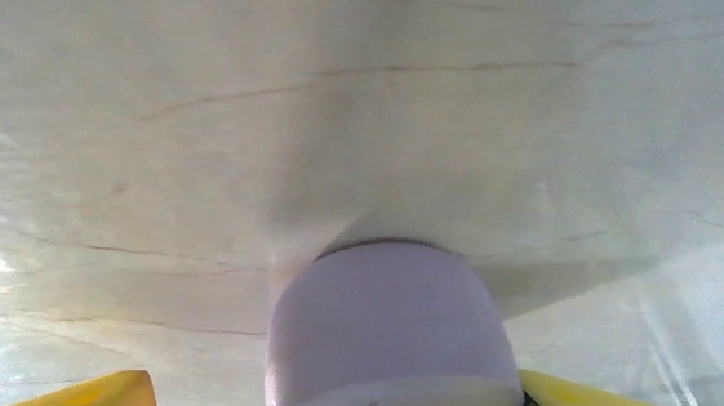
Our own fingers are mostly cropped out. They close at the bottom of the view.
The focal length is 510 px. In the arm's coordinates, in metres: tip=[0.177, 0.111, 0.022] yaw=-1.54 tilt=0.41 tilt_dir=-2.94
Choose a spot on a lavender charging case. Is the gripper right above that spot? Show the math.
Lavender charging case: pixel (389, 365)
Spot straight below the gripper: (323, 396)
Gap right in the image ≈ 0.008 m
Gap up in the image ≈ 0.028 m
Image right, in the arm's axes = (cos(yaw), sin(yaw)) = (cos(-1.54), sin(-1.54)) = (0.031, -1.000)
Image up, in the arm's axes = (-sin(yaw), cos(yaw)) = (1.000, 0.031)
Move = gap right × image right + gap up × image up = 0.008 × (0.031, -1.000) + 0.028 × (1.000, 0.031) = (0.028, -0.007) m
New position = tip + move = (0.177, 0.111) + (0.028, -0.007) = (0.205, 0.104) m
Distance to move = √(0.028² + (-0.007)²) = 0.029 m
Lined up (within 0.02 m)? 0.029 ≥ 0.02, so no
